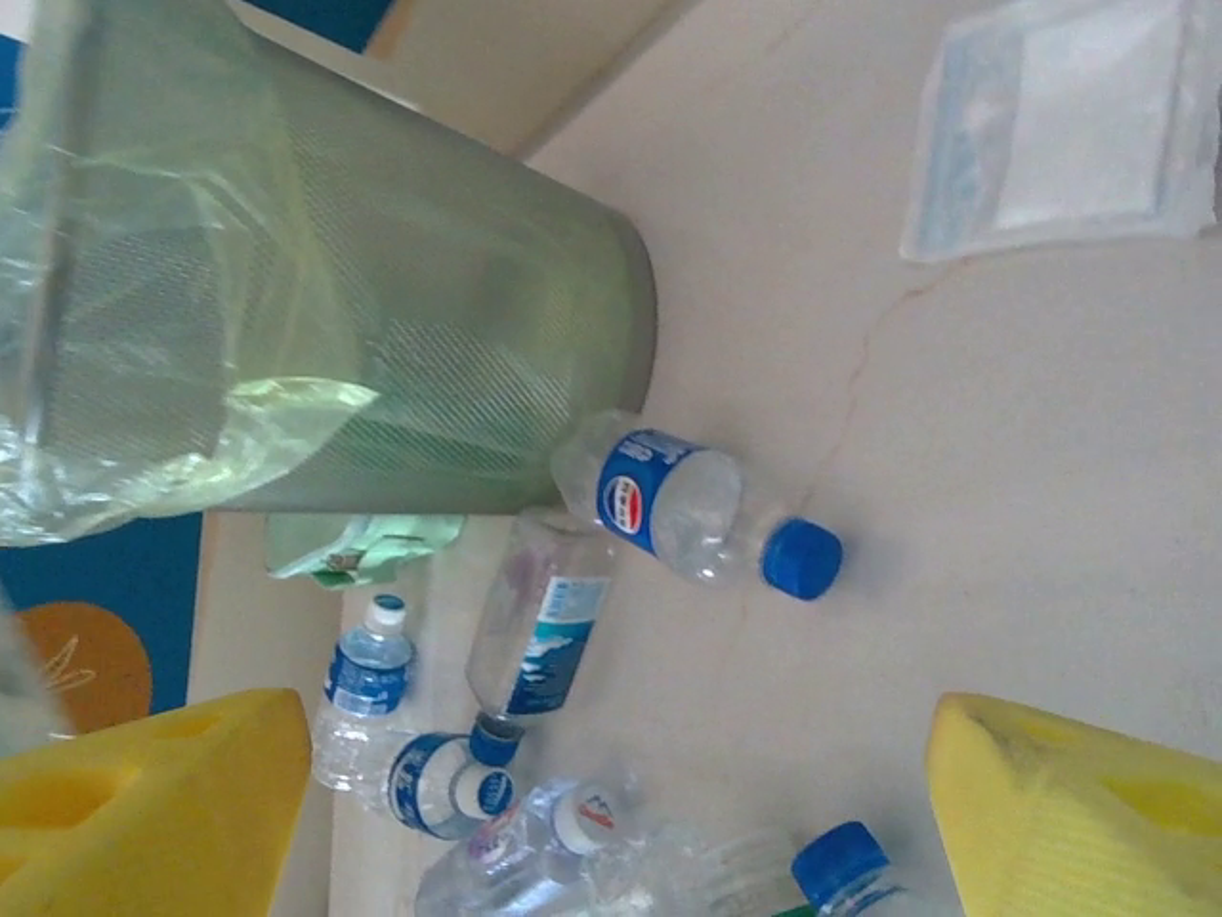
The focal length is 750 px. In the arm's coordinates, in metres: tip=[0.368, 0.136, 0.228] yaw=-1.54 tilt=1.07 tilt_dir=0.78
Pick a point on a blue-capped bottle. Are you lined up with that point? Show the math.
Blue-capped bottle: pixel (678, 507)
Spot straight below the gripper: (1169, 675)
Gap right in the picture ≈ -0.153 m
Gap up in the picture ≈ 0.065 m
Picture right, in the arm's axes = (cos(yaw), sin(yaw)) = (cos(-1.54), sin(-1.54)) = (0.031, -1.000)
Picture up, in the arm's axes = (-sin(yaw), cos(yaw)) = (1.000, 0.031)
Move = gap right × picture right + gap up × picture up = -0.153 × (0.031, -1.000) + 0.065 × (1.000, 0.031) = (0.060, 0.155) m
New position = tip + move = (0.368, 0.136) + (0.060, 0.155) = (0.428, 0.291) m
Distance to move = √(0.060² + 0.155²) = 0.166 m
Lined up (within 0.02 m)? 0.166 ≥ 0.02, so no
